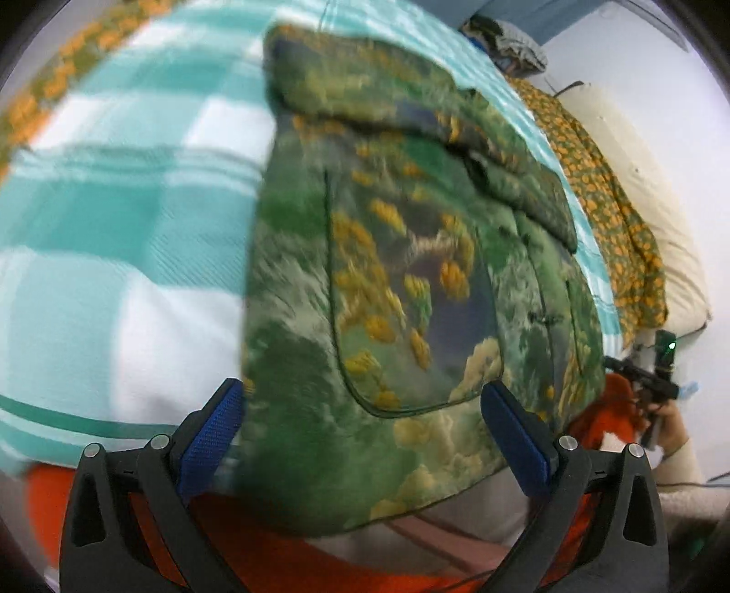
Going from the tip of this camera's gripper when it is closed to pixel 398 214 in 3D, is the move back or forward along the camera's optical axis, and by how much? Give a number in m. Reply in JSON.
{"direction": "forward", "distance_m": 0.040}

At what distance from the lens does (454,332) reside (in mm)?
158

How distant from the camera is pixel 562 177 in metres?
0.742

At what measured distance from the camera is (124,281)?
9.6 cm

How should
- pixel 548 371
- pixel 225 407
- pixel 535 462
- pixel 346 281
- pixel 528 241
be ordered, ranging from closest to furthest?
pixel 535 462
pixel 225 407
pixel 346 281
pixel 548 371
pixel 528 241

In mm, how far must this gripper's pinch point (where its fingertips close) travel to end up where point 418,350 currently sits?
32

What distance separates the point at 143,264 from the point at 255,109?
6.24 inches

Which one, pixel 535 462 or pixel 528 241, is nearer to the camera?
pixel 535 462

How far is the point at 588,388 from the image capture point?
0.270 m

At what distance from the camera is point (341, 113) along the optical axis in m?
0.191

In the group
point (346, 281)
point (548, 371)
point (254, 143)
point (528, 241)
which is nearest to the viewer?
point (346, 281)

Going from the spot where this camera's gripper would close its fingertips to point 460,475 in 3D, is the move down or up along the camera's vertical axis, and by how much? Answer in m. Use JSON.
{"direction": "down", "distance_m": 0.061}

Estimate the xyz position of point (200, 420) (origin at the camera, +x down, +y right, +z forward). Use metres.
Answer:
(0.035, -0.049, 0.070)

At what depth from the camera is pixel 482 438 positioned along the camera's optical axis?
14.6 centimetres

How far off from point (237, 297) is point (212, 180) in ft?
0.262

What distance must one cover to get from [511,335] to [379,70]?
0.298 meters

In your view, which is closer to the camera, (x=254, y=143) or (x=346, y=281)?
(x=346, y=281)

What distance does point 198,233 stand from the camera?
13.4cm

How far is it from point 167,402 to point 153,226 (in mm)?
99

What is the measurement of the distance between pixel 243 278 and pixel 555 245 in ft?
1.312

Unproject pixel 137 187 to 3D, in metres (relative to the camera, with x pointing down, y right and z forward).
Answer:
(-0.072, -0.137, 0.121)

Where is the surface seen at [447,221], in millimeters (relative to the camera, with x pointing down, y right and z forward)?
(-63, 64, 198)

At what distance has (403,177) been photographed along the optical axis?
0.649 ft

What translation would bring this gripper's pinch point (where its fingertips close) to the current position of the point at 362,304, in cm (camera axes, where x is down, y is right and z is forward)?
(-3.5, 0.0, 0.1)

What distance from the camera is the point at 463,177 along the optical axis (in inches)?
9.68

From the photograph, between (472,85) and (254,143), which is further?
(472,85)

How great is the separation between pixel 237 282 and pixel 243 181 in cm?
7.1
